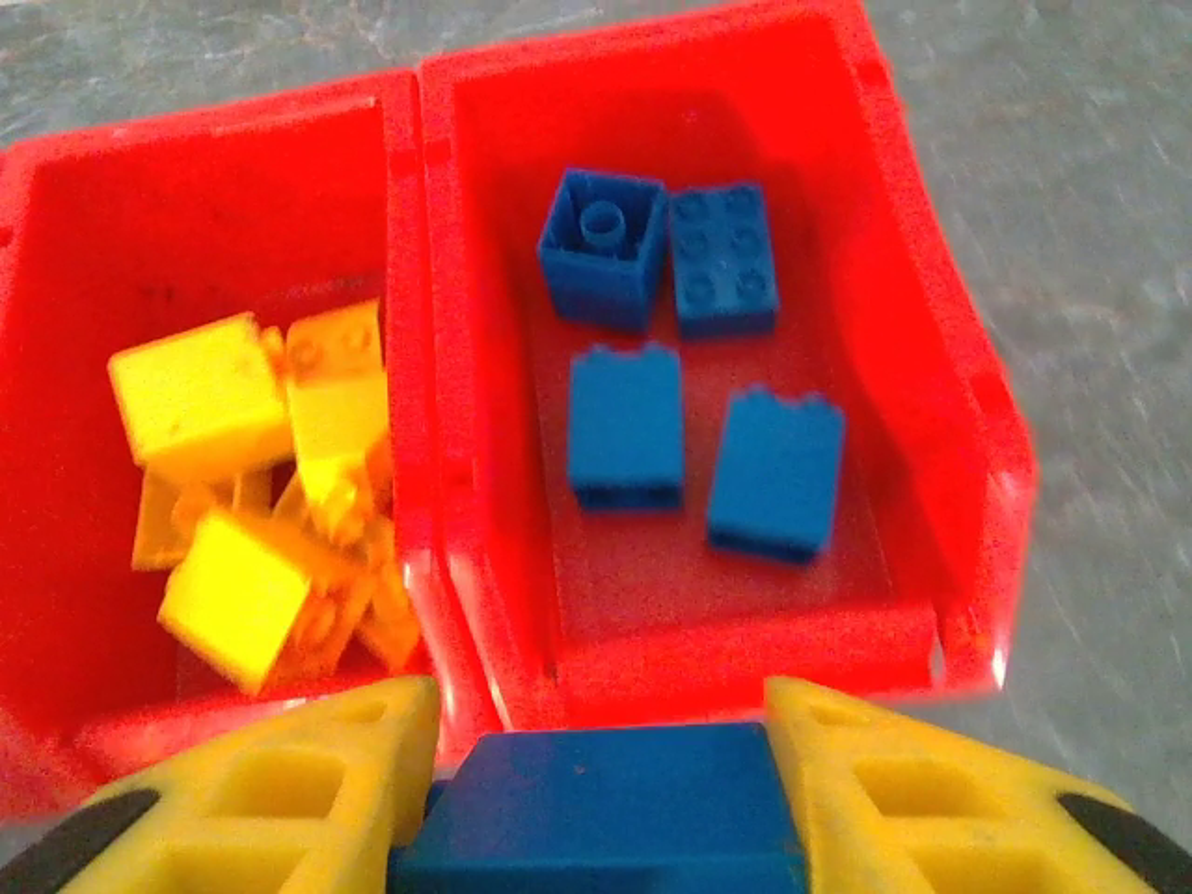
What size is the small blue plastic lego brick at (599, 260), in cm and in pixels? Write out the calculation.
Physical size ≈ 4.6 cm
Edge pixels: (589, 322), (614, 175)
Apparent size = √((614 − 589)² + (322 − 175)²) = 149 px
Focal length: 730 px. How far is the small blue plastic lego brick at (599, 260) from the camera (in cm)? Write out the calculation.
Depth = focal length × physical size / apparent size = 730 × 4.6 / 149 = 22.5 cm
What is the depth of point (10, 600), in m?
0.17
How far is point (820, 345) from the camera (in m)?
0.24
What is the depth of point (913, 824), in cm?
6.0
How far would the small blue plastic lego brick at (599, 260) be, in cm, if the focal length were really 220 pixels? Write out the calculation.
Depth = focal length × physical size / apparent size = 220 × 4.6 / 149 = 6.8 cm
